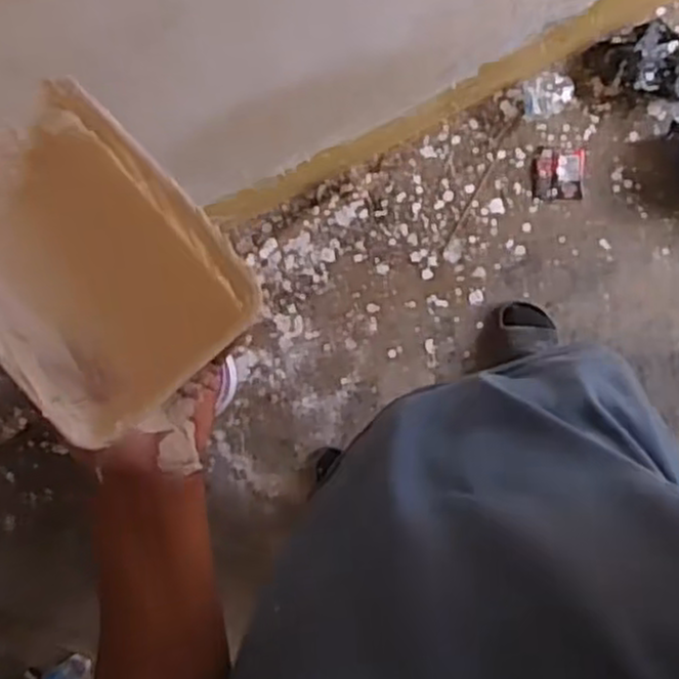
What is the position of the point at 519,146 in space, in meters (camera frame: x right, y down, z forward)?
(0.322, -0.344, 1.369)

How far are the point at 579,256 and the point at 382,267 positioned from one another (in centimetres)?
35.5

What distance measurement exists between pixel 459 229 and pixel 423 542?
3.409 ft

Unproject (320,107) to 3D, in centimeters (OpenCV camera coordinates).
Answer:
(-2.4, -29.6, 99.0)

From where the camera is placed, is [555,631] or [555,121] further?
[555,121]

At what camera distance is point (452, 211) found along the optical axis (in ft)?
4.56

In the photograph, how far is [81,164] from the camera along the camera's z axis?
0.42m

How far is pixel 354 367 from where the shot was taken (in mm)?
1432

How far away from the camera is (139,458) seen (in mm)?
445

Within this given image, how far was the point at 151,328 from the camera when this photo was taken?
442mm

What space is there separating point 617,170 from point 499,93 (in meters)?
0.25

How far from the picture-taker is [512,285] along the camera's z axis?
1388 millimetres

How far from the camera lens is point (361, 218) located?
1.40 m

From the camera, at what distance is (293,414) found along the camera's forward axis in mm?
1451

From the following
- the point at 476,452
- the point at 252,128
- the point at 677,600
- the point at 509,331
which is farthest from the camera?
the point at 509,331

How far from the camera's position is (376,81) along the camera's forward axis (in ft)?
3.27

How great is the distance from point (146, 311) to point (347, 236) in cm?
98.9

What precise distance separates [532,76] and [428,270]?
379 mm

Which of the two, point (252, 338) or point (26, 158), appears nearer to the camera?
point (26, 158)

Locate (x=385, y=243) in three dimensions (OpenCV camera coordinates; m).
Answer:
(0.084, -0.175, 1.403)

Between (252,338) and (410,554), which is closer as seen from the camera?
(410,554)

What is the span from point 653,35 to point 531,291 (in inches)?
18.64

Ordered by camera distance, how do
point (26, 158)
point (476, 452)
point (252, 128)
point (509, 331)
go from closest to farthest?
point (26, 158)
point (476, 452)
point (252, 128)
point (509, 331)
